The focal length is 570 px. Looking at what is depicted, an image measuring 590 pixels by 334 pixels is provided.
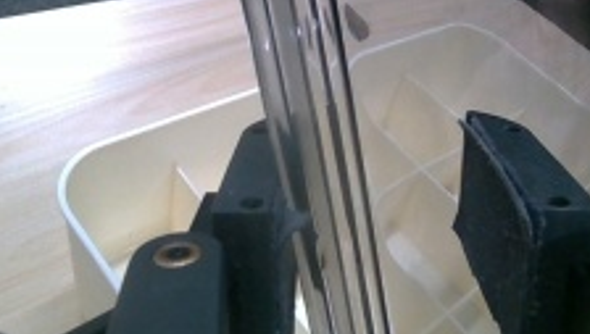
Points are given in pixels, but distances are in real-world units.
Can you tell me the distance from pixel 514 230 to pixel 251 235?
0.036 metres

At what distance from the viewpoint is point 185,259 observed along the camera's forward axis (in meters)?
0.071

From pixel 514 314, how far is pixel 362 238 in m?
0.024

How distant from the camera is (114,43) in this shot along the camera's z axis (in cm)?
38.7

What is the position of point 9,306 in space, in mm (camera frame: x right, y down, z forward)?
(-123, 60, 257)

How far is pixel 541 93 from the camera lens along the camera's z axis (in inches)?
7.93

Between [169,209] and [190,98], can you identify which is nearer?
[169,209]

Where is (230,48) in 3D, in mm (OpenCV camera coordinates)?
(-47, -87, 415)

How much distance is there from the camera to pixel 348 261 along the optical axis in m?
0.087

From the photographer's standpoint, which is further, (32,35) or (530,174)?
(32,35)

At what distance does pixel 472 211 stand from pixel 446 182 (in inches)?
2.96

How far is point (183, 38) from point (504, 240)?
362 mm

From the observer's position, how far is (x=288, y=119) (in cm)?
8.3

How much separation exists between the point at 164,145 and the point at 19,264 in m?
0.089

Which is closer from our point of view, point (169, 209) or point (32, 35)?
point (169, 209)

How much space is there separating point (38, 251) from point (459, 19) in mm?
219

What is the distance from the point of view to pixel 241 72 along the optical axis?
400 millimetres

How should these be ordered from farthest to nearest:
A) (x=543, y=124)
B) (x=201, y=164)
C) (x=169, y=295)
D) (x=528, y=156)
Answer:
(x=201, y=164) → (x=543, y=124) → (x=528, y=156) → (x=169, y=295)

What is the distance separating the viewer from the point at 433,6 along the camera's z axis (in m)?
0.157

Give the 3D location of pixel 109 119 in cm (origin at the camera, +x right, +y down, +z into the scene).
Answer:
(-10.9, -2.9, 34.2)

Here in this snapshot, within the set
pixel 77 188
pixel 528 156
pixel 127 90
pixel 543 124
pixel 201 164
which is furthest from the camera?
pixel 127 90

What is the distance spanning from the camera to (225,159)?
0.291m

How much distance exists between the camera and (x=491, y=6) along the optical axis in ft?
0.576
